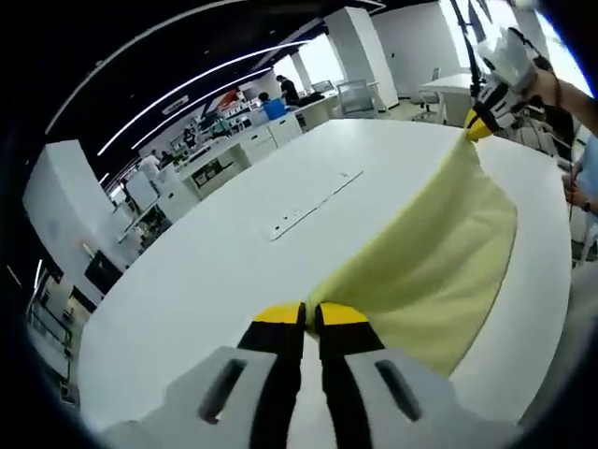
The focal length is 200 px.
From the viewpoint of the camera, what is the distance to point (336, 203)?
0.45m

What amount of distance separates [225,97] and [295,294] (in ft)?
21.91

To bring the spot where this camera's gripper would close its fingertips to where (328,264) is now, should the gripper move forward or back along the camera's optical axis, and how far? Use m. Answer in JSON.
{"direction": "forward", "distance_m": 0.206}

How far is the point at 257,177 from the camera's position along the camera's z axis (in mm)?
780

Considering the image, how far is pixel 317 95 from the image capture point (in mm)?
2450

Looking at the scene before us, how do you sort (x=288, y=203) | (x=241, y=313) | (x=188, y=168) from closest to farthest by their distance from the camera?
1. (x=241, y=313)
2. (x=288, y=203)
3. (x=188, y=168)

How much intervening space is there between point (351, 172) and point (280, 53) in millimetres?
6669

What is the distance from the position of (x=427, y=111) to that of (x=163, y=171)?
4.00 meters

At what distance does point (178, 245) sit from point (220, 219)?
0.21 m

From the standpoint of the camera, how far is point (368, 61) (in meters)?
2.86

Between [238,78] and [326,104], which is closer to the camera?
[326,104]

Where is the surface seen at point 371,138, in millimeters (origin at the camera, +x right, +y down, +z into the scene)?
(236, -303, 659)

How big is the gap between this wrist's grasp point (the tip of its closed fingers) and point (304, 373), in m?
0.17

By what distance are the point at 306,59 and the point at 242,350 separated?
6.29m

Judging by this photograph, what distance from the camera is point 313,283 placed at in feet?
1.02

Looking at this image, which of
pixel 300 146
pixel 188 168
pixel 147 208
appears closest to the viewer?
pixel 300 146

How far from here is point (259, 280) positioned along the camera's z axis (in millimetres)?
360

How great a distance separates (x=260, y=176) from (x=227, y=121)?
501.3 centimetres

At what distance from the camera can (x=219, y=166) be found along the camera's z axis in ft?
13.79

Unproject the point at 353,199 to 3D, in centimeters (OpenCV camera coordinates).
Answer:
(10.4, -4.8, 43.5)

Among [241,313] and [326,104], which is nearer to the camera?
[241,313]

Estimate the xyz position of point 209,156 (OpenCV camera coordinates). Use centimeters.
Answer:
(-118.5, -77.8, 209.4)

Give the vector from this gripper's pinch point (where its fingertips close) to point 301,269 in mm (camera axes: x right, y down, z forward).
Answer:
(-9, 36, 219)

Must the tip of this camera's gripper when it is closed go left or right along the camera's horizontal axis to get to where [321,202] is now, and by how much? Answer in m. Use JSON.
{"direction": "right", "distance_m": 0.037}

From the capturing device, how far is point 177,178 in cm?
183.4

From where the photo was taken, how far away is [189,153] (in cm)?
444.3

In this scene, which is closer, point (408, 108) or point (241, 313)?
point (241, 313)
